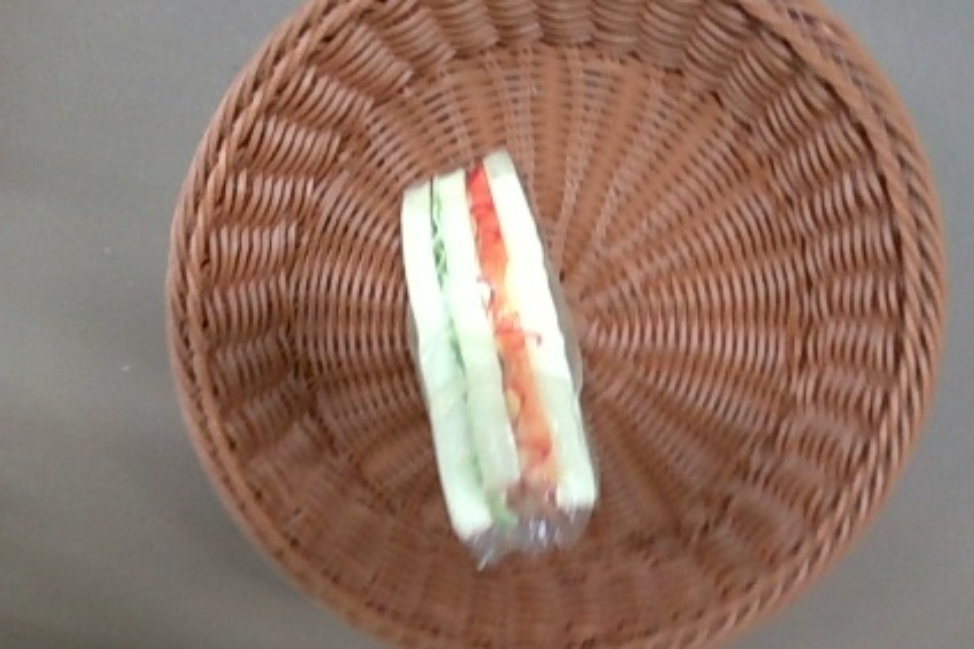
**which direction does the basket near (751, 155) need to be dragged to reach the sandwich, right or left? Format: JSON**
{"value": "left"}

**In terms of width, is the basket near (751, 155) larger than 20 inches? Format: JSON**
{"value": false}

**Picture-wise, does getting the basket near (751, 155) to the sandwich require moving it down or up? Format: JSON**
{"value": "down"}

